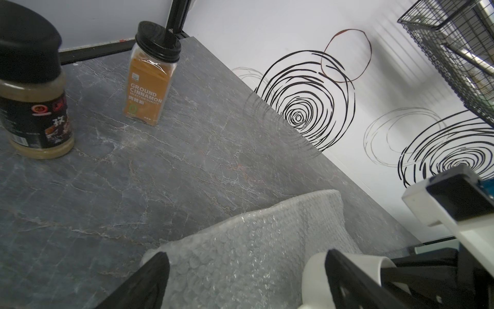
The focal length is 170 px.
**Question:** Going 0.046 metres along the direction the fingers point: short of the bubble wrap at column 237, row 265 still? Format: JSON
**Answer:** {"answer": true}

